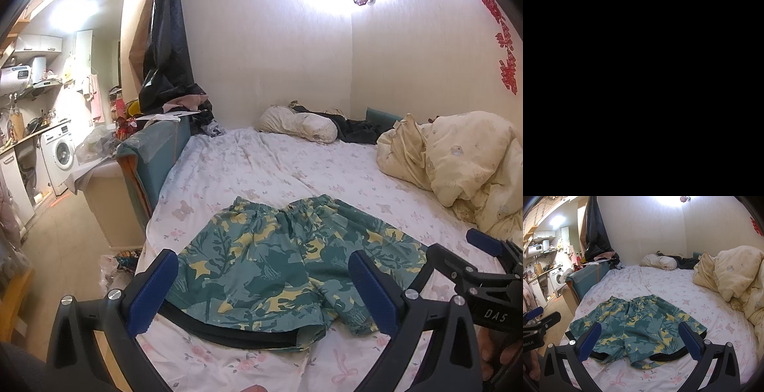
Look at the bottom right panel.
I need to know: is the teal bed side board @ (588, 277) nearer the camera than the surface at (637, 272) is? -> yes
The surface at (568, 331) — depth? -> 12.5 inches
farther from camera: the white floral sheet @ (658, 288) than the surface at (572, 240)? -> no
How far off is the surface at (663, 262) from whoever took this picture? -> 44.1 inches
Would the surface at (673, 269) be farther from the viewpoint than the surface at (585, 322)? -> yes
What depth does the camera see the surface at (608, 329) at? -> 13.9 inches
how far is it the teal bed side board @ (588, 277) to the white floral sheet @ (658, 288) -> 22.2 inches
